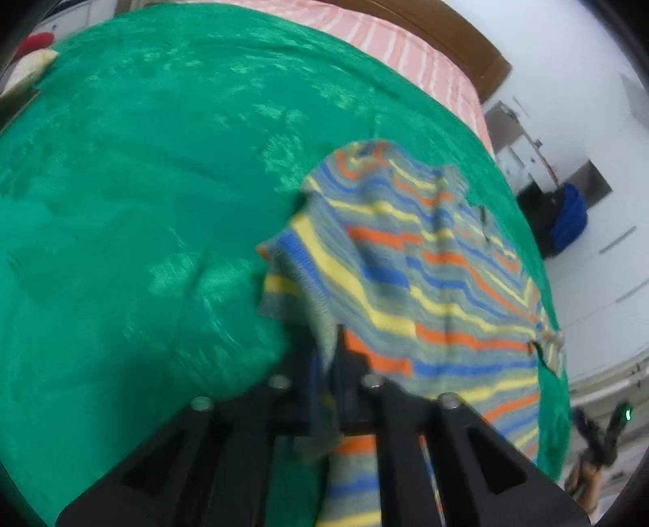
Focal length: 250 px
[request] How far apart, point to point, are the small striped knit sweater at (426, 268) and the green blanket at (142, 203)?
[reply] 20.5 cm
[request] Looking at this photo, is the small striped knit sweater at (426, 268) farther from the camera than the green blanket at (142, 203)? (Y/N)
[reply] Y
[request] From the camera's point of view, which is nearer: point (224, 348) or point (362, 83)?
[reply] Point (224, 348)
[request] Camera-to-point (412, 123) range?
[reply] 38.6 cm
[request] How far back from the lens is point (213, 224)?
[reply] 12.6 cm
